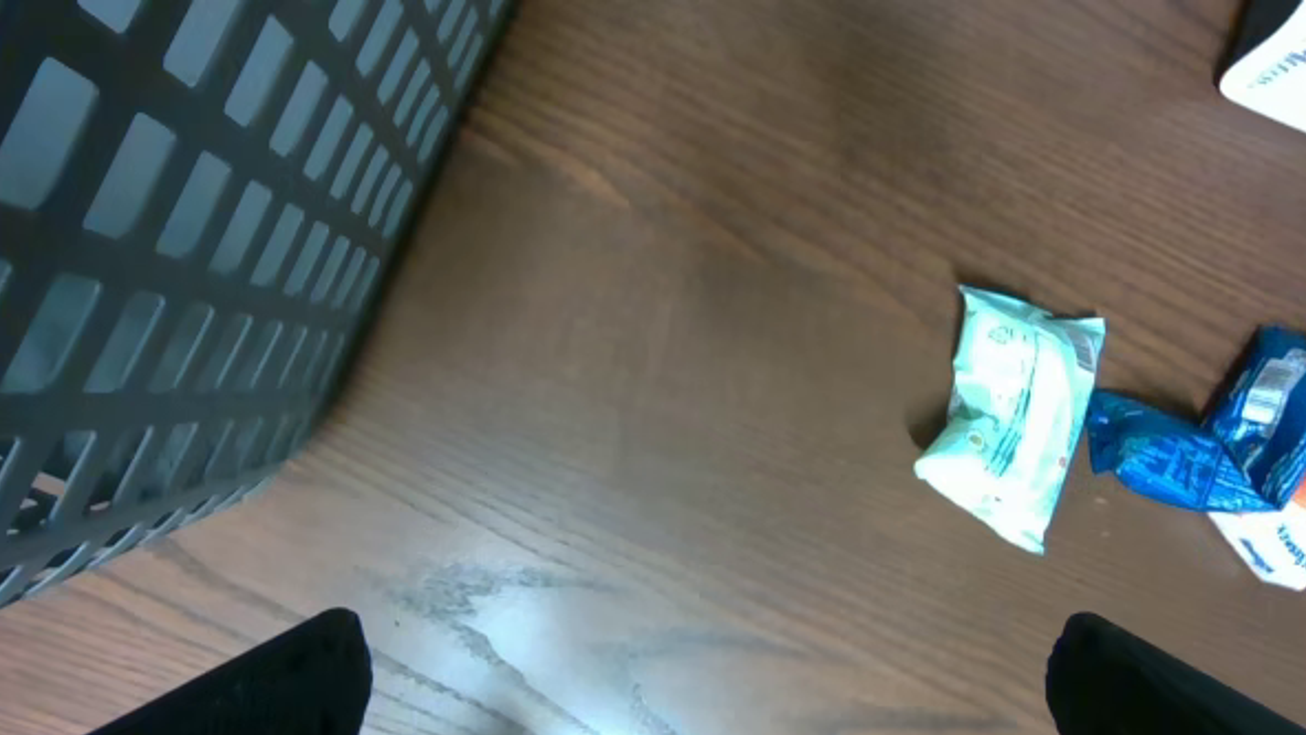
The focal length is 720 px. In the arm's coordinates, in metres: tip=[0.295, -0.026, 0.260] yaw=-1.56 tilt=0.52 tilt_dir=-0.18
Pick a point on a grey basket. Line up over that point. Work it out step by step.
Grey basket: at (221, 129)
Spot straight below the gripper: (643, 491)
Offset right in the picture ~ -0.111 m
Offset up in the picture ~ 0.103 m
Picture right, in the arm's axes = (cos(yaw), sin(yaw)) = (cos(-1.56), sin(-1.56)) = (0.011, -1.000)
Picture up, in the arm's axes = (-sin(yaw), cos(yaw)) = (1.000, 0.011)
Move = offset right * picture right + offset up * picture up = -0.111 * (0.011, -1.000) + 0.103 * (1.000, 0.011) = (0.102, 0.112) m
Target = tip + move = (0.295, -0.026) + (0.102, 0.112) = (0.397, 0.086) m
Distance to move = sqrt(0.102**2 + 0.112**2) = 0.151 m
Lined up before the move (within 0.02 m)? 0.151 >= 0.02, so no
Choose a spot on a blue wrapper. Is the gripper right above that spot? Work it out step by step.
Blue wrapper: at (1300, 389)
Spot straight below the gripper: (643, 491)
Offset right in the picture ~ 0.327 m
Offset up in the picture ~ 0.055 m
Picture right, in the arm's axes = (cos(yaw), sin(yaw)) = (cos(-1.56), sin(-1.56)) = (0.011, -1.000)
Picture up, in the arm's axes = (-sin(yaw), cos(yaw)) = (1.000, 0.011)
Move = offset right * picture right + offset up * picture up = 0.327 * (0.011, -1.000) + 0.055 * (1.000, 0.011) = (0.059, -0.326) m
Target = tip + move = (0.295, -0.026) + (0.059, -0.326) = (0.354, -0.352) m
Distance to move = sqrt(0.059**2 + (-0.326)**2) = 0.331 m
Lined up (within 0.02 m)? 0.331 >= 0.02, so no
